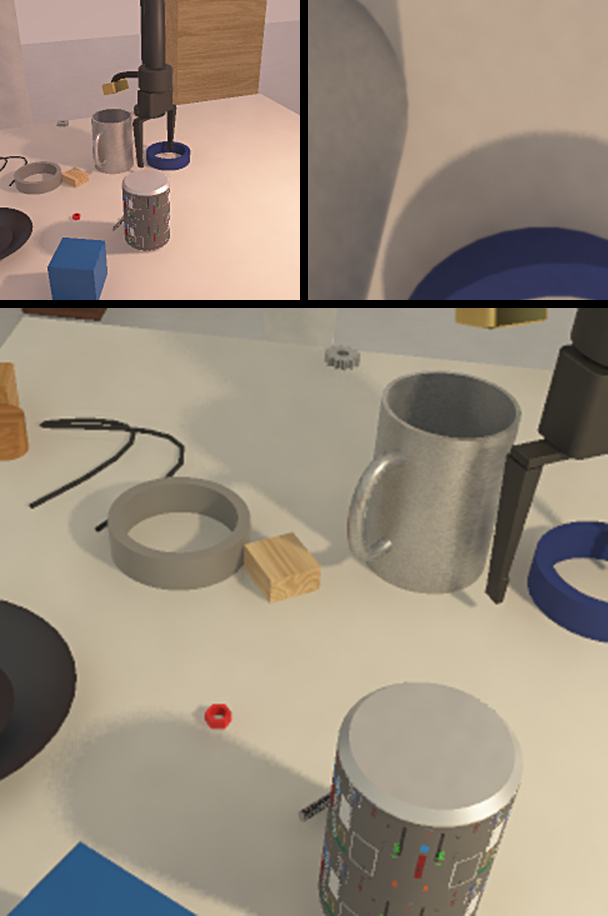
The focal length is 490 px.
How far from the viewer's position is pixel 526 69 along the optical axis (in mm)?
143

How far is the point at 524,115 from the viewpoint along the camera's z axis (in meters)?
0.147

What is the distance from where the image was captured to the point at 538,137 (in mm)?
149

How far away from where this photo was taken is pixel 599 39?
0.467 ft

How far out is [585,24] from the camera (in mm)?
141

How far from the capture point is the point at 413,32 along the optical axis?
0.139 m
